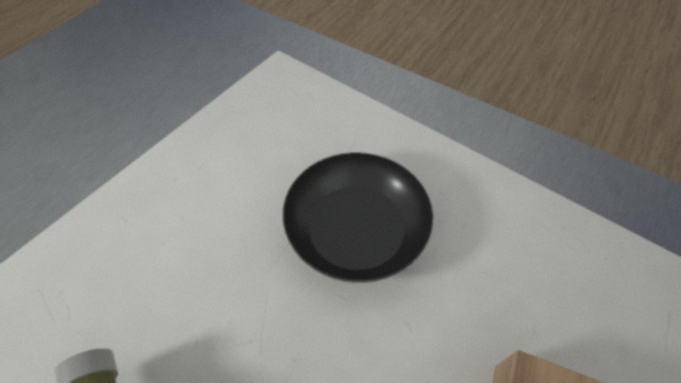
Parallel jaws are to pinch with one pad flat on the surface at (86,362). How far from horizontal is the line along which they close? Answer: 65°.
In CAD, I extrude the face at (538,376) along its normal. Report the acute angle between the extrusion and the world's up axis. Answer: 0°.
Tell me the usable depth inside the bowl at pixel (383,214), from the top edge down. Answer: 0.02 m.
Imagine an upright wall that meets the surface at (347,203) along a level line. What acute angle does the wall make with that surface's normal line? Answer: 0°.
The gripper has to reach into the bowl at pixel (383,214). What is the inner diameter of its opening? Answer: 0.11 m.
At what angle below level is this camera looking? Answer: 56°.
